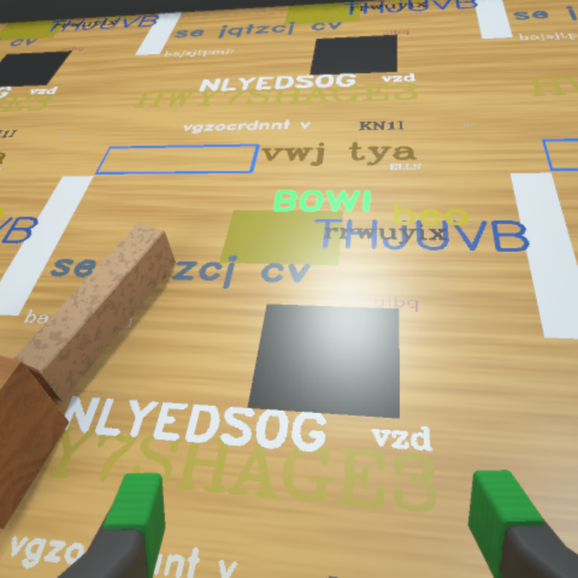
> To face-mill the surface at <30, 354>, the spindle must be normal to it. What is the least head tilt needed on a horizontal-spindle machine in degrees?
90
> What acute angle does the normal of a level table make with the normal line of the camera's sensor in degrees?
41
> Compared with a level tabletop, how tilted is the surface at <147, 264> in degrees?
90
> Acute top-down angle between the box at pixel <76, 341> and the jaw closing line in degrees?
62
